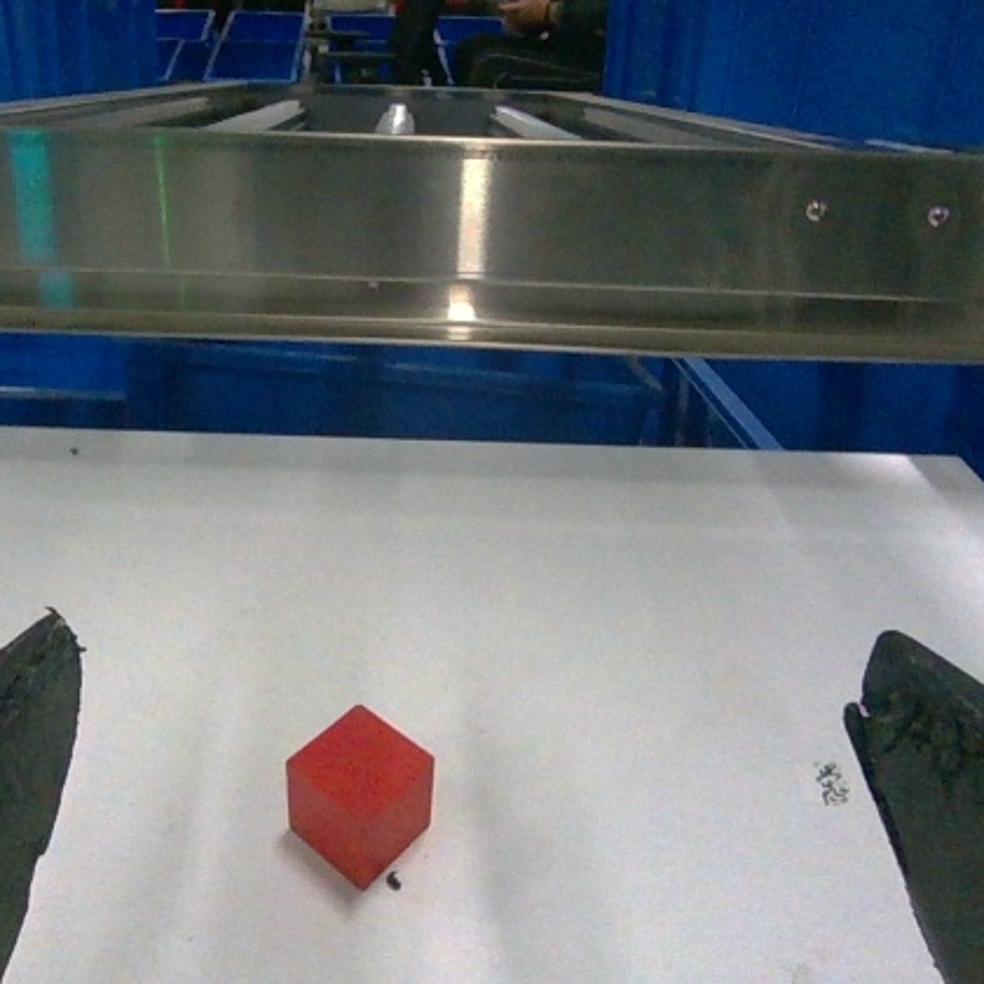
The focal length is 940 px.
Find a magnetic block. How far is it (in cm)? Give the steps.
Pixel: (359, 795)
Opposite edges: (310, 845), (408, 738)
Size in the image = √((408 - 310)² + (845 - 738)²) = 145 px
Physical size ≈ 4.8 cm
Depth = focal length · physical size / size in the image = 940 · 4.8 / 145 = 31.1 cm
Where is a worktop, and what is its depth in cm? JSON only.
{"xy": [598, 565], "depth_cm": 44.8}
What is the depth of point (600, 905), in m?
0.298
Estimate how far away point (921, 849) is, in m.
0.089
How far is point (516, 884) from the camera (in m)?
0.302
